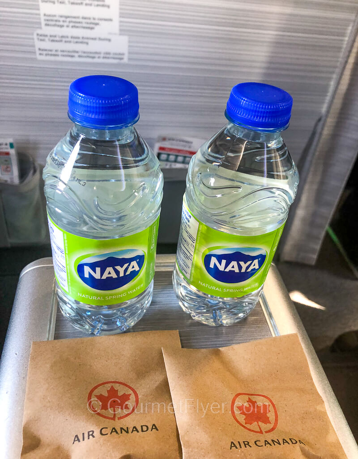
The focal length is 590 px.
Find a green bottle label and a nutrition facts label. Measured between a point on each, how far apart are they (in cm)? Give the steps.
Green bottle label: at (104, 265), depth ≈ 30.2 cm
Nutrition facts label: at (186, 241), depth ≈ 33.2 cm
Difference across the image ≈ 4.4 cm
Depth difference = 33.2 - 30.2 = 3.0 cm
Total distance = √(difference across the image² + depth difference²) = √(4.4² + 3.0²) = 5.3 cm
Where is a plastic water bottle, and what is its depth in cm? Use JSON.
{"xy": [104, 207], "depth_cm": 32.2}
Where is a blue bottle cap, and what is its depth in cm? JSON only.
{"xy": [103, 102], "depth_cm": 26.8}
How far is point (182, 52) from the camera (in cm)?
38.6
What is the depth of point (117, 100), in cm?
27.0
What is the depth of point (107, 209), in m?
0.322
